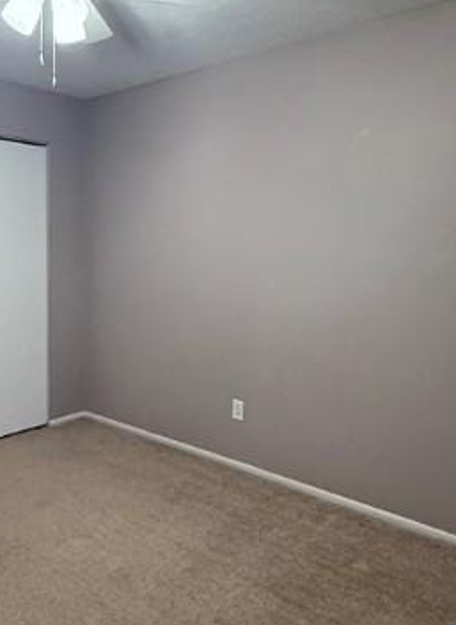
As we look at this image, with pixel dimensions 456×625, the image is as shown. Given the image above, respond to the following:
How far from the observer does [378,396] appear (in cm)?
294

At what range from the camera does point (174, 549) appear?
2.52m

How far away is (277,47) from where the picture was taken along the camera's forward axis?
10.1 feet

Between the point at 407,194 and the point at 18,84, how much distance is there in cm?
248

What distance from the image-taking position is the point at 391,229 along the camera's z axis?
2838mm

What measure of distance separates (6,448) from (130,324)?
117 cm

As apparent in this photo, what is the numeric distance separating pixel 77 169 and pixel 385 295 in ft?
7.65

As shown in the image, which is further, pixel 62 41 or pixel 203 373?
pixel 203 373

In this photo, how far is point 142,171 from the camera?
370 centimetres

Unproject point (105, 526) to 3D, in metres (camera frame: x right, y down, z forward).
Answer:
(-0.60, 1.02, 2.65)

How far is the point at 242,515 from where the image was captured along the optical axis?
114 inches

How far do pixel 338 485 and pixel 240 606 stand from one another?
3.51 ft

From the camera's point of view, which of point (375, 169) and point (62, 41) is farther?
point (375, 169)

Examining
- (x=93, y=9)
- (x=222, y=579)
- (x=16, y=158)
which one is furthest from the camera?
(x=16, y=158)

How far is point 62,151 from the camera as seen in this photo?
3.82 meters

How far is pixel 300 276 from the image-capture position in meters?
3.13

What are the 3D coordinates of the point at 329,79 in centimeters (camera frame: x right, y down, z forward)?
(48, -119, 294)

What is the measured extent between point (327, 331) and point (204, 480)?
110 centimetres

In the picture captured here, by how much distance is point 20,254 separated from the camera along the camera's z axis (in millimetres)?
3623

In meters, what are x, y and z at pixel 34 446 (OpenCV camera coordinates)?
(-1.29, 0.88, 3.55)

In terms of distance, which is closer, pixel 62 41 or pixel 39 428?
pixel 62 41

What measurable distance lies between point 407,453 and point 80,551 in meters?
1.59

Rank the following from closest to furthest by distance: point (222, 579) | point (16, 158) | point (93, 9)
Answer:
point (93, 9) → point (222, 579) → point (16, 158)
